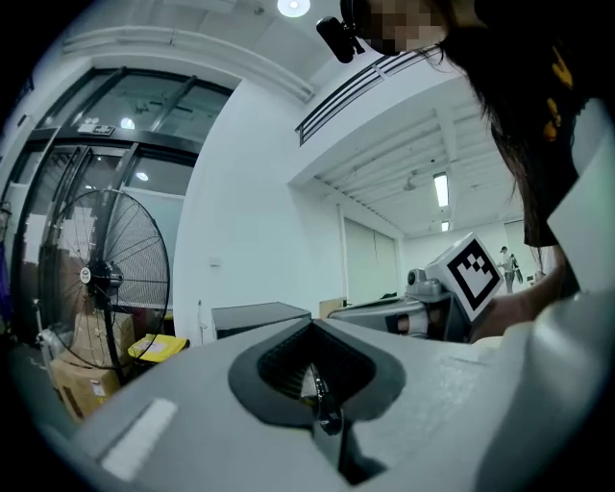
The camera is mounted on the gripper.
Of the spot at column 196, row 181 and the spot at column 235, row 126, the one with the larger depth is the spot at column 235, row 126.
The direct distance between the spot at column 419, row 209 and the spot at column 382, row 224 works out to 106cm.
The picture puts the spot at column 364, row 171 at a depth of 198cm.
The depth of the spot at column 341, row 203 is 263cm.
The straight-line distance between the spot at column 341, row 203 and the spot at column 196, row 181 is 228cm.
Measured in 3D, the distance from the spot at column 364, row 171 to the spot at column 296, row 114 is 193cm.
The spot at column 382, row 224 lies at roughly 385cm from the camera.
